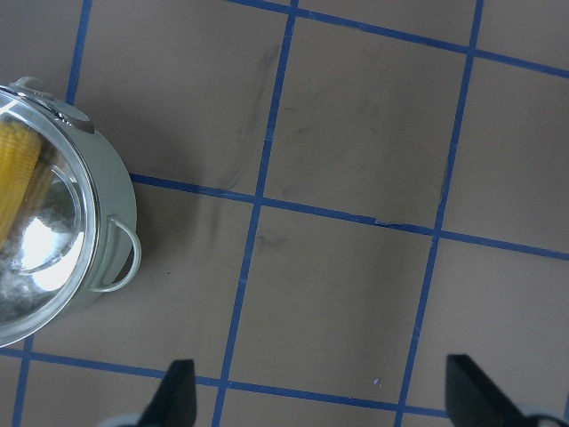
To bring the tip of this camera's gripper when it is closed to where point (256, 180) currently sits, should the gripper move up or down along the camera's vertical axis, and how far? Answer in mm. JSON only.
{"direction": "up", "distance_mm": 99}

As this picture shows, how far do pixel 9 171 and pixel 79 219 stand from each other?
82 millimetres

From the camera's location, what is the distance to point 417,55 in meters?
0.525

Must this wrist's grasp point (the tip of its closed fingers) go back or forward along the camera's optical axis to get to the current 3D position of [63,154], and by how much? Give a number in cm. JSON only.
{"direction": "forward", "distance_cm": 21.4}

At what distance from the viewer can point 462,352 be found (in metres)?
0.552

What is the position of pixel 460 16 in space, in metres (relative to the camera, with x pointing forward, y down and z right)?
(0.526, -0.250, 0.220)

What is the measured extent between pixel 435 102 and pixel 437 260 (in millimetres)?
205

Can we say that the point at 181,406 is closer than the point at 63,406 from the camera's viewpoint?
Yes

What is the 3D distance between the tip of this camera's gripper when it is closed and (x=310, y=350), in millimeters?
394

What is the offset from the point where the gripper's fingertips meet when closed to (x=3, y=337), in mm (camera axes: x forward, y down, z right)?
(219, 58, -277)

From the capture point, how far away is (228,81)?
0.507 m

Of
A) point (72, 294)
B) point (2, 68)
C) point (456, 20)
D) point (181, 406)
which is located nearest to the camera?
point (181, 406)

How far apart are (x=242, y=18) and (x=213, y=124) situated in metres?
0.134

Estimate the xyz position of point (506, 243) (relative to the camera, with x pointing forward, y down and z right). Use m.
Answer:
(0.548, 0.043, 0.289)

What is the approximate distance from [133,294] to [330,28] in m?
0.413

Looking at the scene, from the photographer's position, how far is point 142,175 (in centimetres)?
50.4

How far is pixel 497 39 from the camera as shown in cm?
53.2

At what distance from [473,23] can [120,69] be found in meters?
0.448

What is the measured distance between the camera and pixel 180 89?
502 mm

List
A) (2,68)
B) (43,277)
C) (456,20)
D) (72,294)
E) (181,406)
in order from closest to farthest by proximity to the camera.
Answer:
(181,406)
(72,294)
(43,277)
(2,68)
(456,20)

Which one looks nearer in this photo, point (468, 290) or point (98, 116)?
point (98, 116)

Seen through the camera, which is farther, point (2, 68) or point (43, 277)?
point (2, 68)

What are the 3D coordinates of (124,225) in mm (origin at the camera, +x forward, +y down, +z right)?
(388, 14, -157)

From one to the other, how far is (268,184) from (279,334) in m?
0.193

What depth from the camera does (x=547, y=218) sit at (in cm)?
55.1

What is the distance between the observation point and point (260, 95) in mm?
511

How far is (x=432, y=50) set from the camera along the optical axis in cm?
52.6
